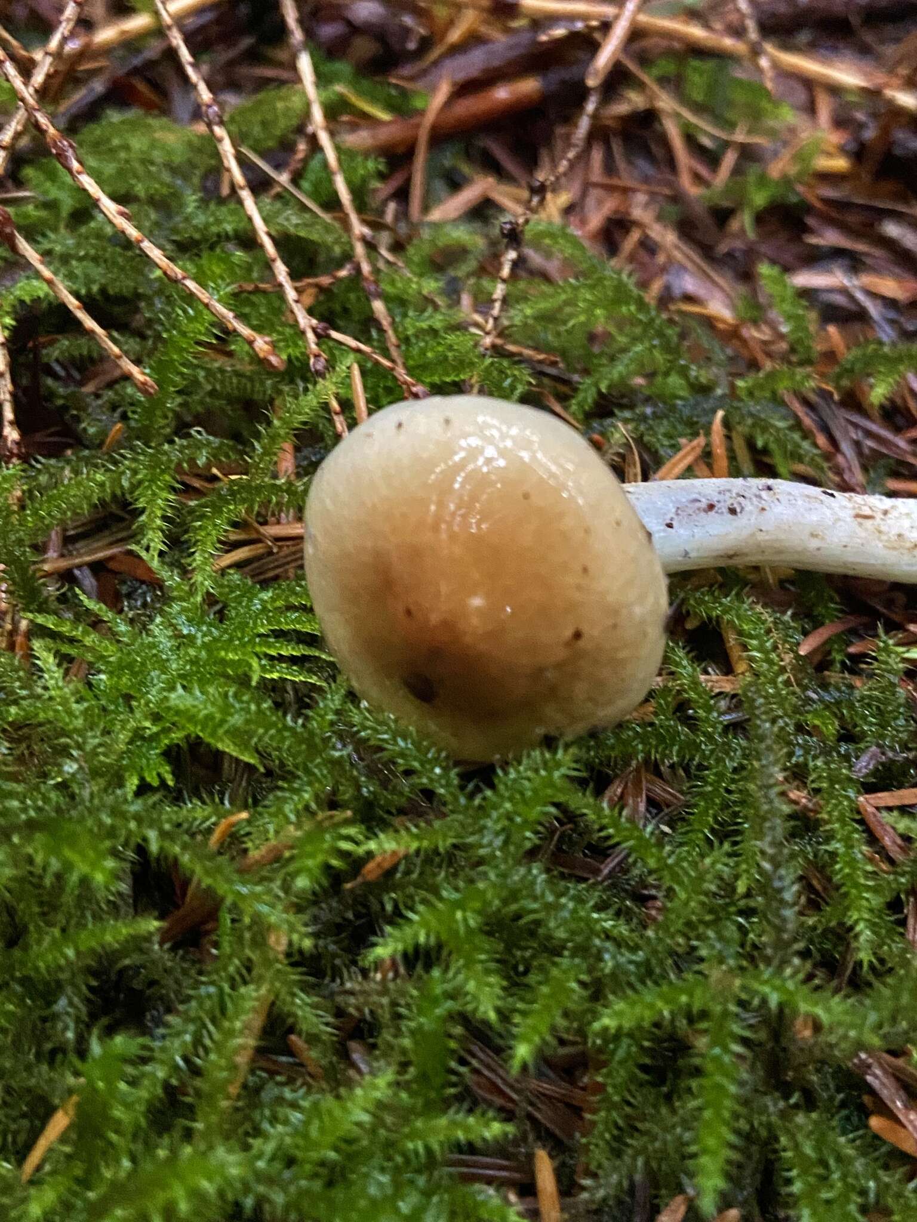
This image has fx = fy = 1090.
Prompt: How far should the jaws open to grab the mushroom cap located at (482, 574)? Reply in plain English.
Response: 30 millimeters

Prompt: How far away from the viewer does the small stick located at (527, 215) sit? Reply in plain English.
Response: Maybe 109 millimeters.

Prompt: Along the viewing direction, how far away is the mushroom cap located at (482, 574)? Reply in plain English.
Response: Looks like 81 millimeters.

